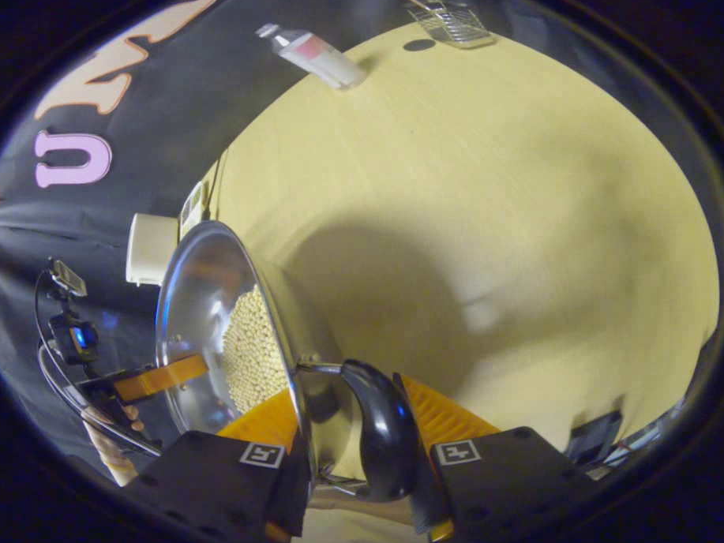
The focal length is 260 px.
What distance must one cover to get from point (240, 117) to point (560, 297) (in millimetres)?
703

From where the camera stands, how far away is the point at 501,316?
0.636 feet

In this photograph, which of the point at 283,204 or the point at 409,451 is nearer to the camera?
the point at 409,451

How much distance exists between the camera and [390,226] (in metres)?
0.26

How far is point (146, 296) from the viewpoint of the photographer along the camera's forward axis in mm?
800

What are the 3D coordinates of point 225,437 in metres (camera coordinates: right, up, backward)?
(-0.050, -0.070, -0.065)

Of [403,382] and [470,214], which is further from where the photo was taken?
[470,214]

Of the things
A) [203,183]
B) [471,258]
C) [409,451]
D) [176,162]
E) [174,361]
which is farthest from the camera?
[203,183]

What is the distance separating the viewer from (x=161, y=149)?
1.397ft

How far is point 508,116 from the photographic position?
0.619 feet

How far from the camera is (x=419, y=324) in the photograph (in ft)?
0.77

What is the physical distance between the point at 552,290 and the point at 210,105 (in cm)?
69.4

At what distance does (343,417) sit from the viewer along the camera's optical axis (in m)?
0.12

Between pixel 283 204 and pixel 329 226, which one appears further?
pixel 283 204

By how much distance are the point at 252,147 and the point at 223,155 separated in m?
0.17

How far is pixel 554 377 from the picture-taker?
0.16 m

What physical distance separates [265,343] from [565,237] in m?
0.30

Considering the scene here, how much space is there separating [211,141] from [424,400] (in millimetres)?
729

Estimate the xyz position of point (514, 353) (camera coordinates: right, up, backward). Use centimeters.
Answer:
(13.4, -8.0, -18.2)

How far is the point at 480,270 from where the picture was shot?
20.8 centimetres

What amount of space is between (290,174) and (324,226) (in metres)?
0.14

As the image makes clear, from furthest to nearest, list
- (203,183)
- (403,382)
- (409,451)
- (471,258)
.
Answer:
(203,183) > (471,258) > (403,382) > (409,451)

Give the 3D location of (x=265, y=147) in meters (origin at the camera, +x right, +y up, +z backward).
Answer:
(-0.189, 0.280, -0.424)
